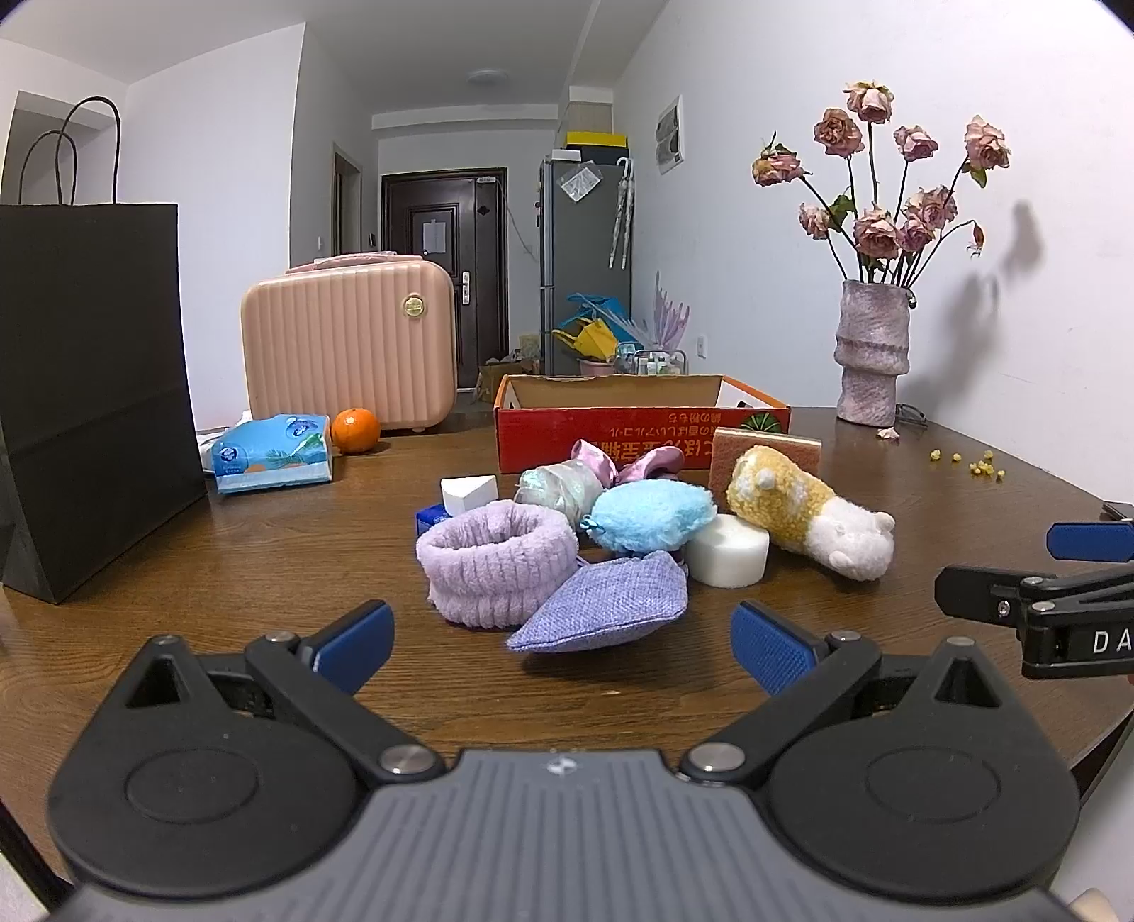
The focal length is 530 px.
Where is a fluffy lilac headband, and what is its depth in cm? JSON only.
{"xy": [494, 562], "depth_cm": 29.6}
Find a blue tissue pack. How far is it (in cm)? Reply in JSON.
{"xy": [285, 450], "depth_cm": 51.0}
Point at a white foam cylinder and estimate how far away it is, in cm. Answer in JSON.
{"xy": [726, 555], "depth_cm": 34.3}
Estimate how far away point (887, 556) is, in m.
0.31
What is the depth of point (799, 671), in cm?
10.2
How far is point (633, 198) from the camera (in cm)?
296.5
